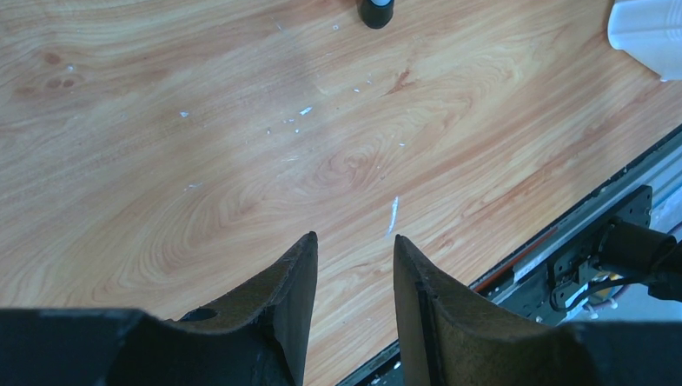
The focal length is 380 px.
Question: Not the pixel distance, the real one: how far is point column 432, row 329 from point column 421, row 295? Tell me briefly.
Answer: roughly 1.5 centimeters

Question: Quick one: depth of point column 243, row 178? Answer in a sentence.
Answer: It's about 23.0 centimeters away.

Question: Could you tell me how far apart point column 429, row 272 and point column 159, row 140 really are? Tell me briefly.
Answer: Close to 16.6 centimeters.

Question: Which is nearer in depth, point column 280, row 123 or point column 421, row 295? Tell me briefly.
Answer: Looks like point column 421, row 295.

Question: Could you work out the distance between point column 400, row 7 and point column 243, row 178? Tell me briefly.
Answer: Best guess: 15.3 centimeters.

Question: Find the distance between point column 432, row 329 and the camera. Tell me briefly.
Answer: Approximately 7.3 centimeters.

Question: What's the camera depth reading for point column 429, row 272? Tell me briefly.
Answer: Close to 10.3 centimeters.

